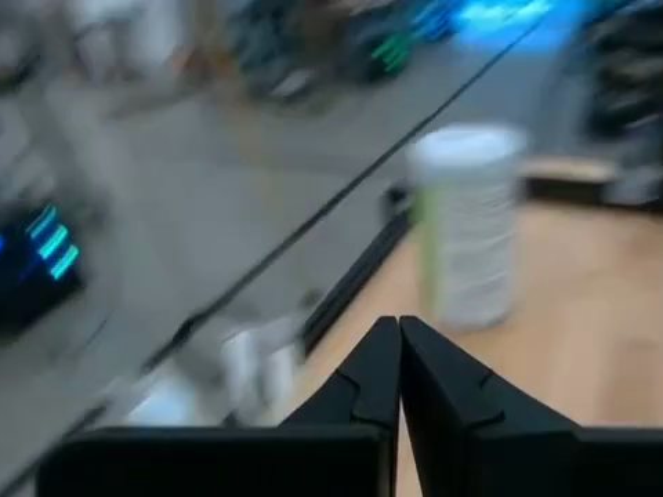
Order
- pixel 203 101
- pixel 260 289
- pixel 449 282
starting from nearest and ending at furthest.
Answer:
1. pixel 449 282
2. pixel 260 289
3. pixel 203 101

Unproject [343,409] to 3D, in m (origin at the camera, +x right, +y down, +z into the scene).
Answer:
(0.002, 0.023, 0.063)

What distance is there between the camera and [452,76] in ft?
14.82

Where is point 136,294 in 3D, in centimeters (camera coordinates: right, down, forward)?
(-92.2, 22.0, 215.6)

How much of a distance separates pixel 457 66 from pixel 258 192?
9.887 feet

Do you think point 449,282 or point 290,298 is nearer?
point 449,282

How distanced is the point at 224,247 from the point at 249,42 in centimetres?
295.2

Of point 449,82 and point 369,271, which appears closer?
point 369,271

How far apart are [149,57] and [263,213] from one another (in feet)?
11.30

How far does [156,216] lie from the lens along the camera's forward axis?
2.85 meters

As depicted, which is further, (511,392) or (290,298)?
(290,298)

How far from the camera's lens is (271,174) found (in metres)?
3.11

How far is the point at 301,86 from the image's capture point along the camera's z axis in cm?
461.3

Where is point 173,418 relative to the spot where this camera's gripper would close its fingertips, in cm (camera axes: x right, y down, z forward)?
(-11.0, 8.2, 16.3)

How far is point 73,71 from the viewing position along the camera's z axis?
194.22 inches

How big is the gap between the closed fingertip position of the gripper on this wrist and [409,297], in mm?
478

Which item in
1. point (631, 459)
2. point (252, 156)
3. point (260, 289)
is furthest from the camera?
point (252, 156)

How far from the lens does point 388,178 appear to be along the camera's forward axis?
9.163 ft

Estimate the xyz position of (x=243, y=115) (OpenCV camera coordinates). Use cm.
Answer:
(-84.8, -129.5, 440.9)

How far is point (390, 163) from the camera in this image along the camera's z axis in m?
2.97

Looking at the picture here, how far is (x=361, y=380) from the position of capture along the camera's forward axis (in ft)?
0.23

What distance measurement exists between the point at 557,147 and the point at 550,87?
130.8 centimetres

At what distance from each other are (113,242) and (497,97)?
316.3 centimetres

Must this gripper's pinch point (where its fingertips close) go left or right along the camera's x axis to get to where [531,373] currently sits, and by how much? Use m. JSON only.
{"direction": "right", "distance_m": 0.190}

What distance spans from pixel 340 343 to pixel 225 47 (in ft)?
15.30

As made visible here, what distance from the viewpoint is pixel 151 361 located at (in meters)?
1.76

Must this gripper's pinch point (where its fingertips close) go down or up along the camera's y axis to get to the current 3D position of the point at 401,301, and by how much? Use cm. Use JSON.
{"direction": "down", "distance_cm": 4.8}
